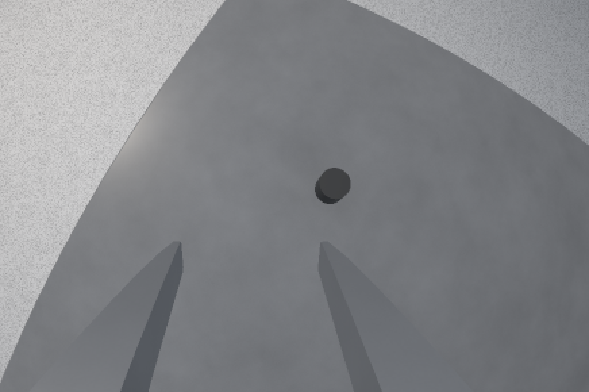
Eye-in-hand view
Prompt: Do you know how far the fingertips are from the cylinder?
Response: 0.129 m

